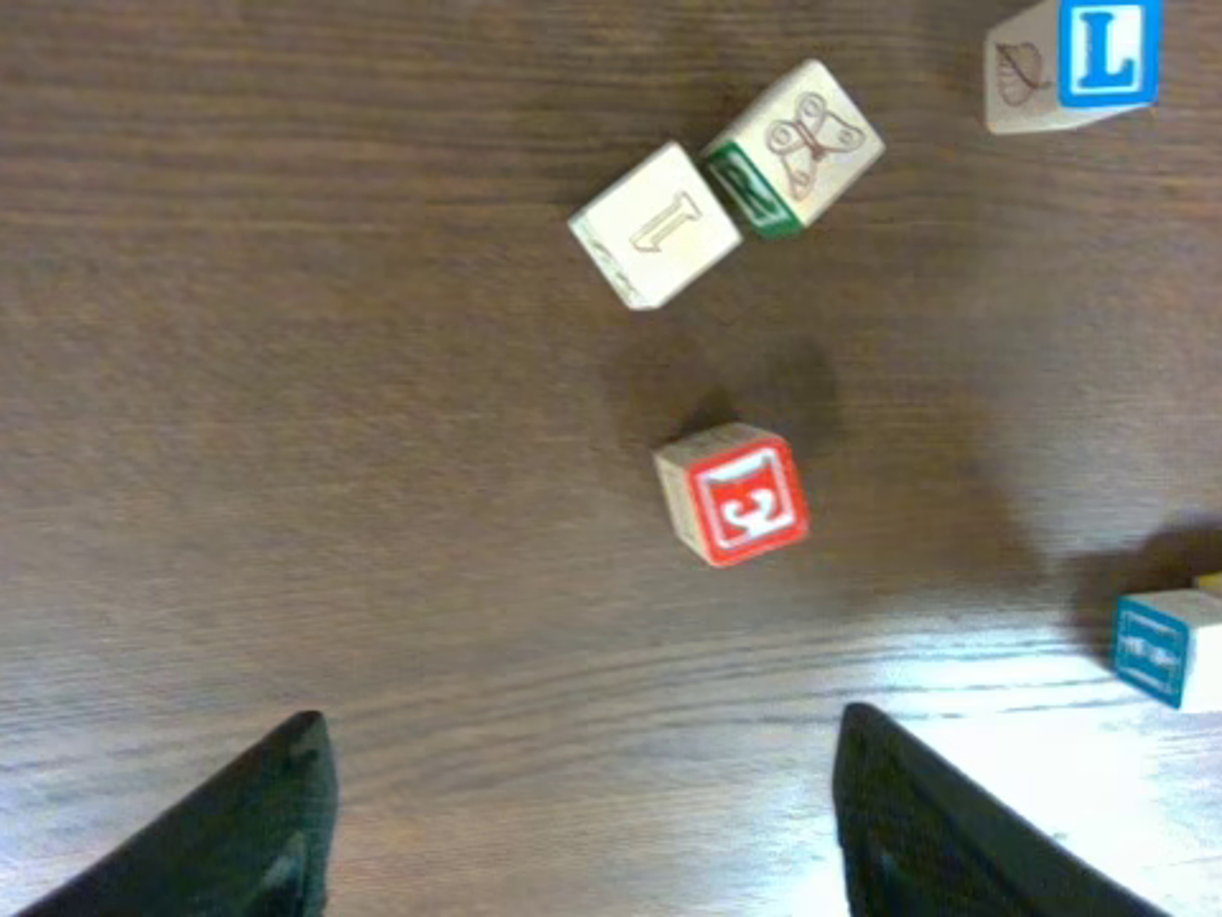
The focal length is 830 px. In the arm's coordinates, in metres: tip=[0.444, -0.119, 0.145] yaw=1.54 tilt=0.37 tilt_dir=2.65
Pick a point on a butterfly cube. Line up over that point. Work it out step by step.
Butterfly cube: at (795, 151)
Spot straight below the gripper: (498, 509)
Gap right in the image ≈ 0.075 m
Gap up in the image ≈ 0.098 m
Image right, in the arm's axes = (cos(yaw), sin(yaw)) = (cos(1.54), sin(1.54)) = (0.031, 1.000)
Image up, in the arm's axes = (-sin(yaw), cos(yaw)) = (-1.000, 0.031)
Move = gap right × image right + gap up × image up = 0.075 × (0.031, 1.000) + 0.098 × (-1.000, 0.031) = (-0.096, 0.078) m
Target = tip + move = (0.444, -0.119) + (-0.096, 0.078) = (0.348, -0.041) m
Length of the move = √((-0.096)² + 0.078²) = 0.124 m
Lined up to begin with (within 0.02 m)? 0.124 ≥ 0.02, so no
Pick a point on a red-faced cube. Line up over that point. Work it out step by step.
Red-faced cube: at (726, 469)
Spot straight below the gripper: (498, 509)
Gap right in the image ≈ 0.060 m
Gap up in the image ≈ 0.016 m
Image right, in the arm's axes = (cos(yaw), sin(yaw)) = (cos(1.54), sin(1.54)) = (0.031, 1.000)
Image up, in the arm's axes = (-sin(yaw), cos(yaw)) = (-1.000, 0.031)
Move = gap right × image right + gap up × image up = 0.060 × (0.031, 1.000) + 0.016 × (-1.000, 0.031) = (-0.014, 0.060) m
Target = tip + move = (0.444, -0.119) + (-0.014, 0.060) = (0.430, -0.059) m
Length of the move = √((-0.014)² + 0.060²) = 0.062 m
Lined up to begin with (within 0.02 m)? 0.062 ≥ 0.02, so no
